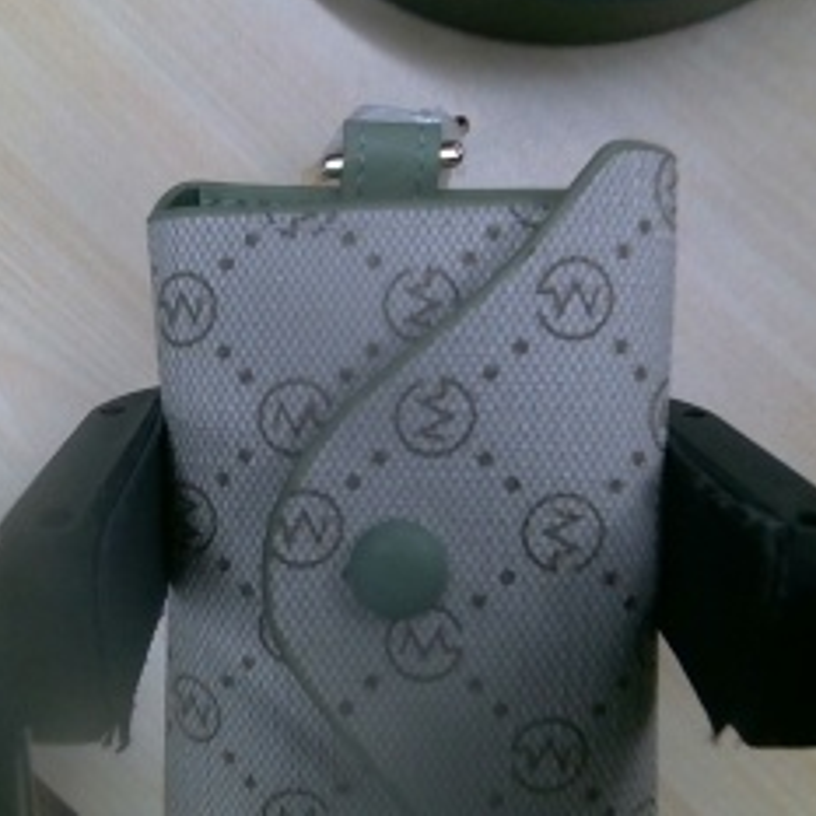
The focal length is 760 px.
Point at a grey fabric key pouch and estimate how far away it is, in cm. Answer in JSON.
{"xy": [415, 330], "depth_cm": 7.9}
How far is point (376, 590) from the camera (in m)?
0.08
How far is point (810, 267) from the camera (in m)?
0.15
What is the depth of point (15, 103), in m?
0.16
